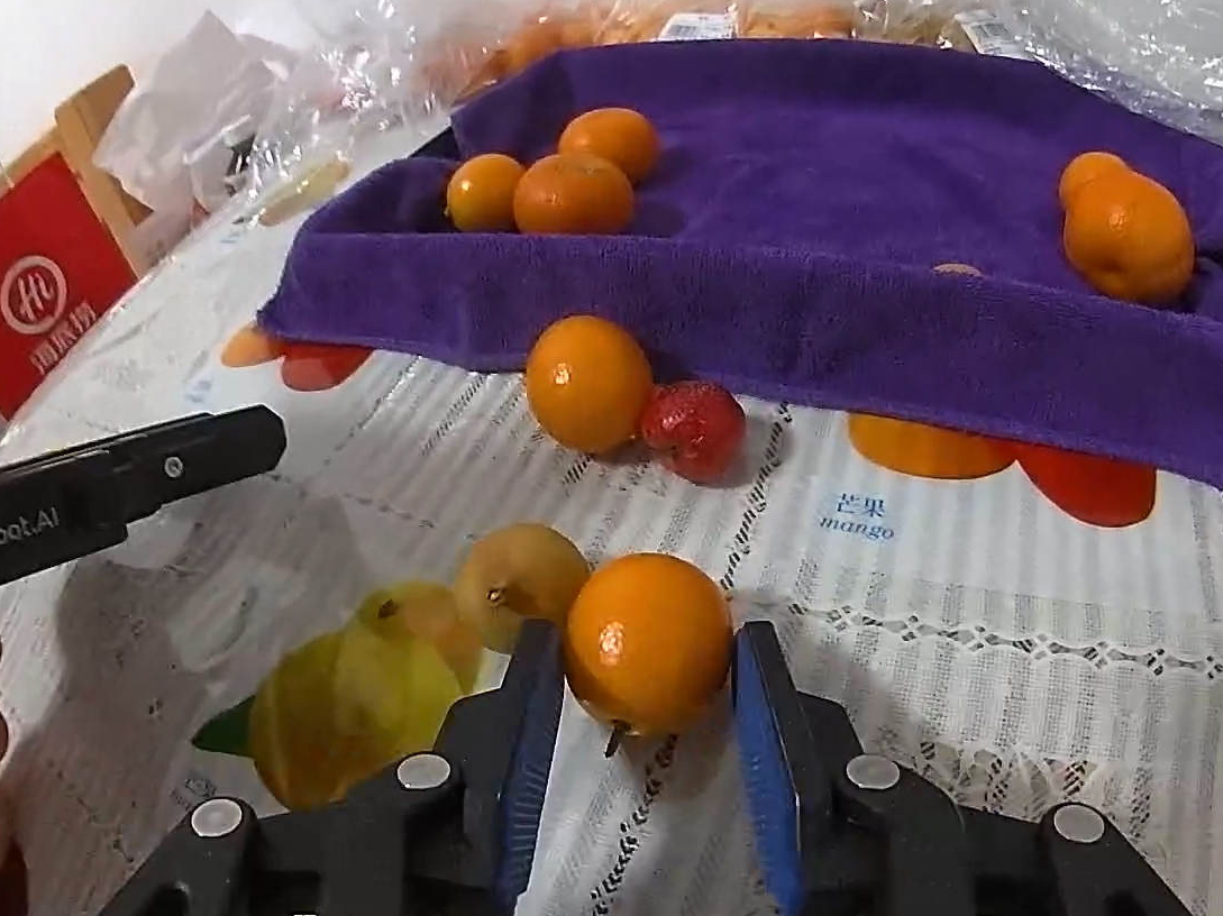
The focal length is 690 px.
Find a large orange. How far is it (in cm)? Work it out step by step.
Position in the image: (649, 635)
Endpoints: (648, 553), (648, 734)
Size in the image = 734 − 553 = 181 px
Actual size ≈ 3.1 cm
Distance = focal length × actual size / size in the image = 690 × 3.1 / 181 = 11.8 cm
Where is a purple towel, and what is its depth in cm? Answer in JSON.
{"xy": [818, 175], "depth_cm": 25.2}
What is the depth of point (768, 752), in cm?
8.8
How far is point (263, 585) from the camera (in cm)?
16.6
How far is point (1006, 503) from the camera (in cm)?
14.7
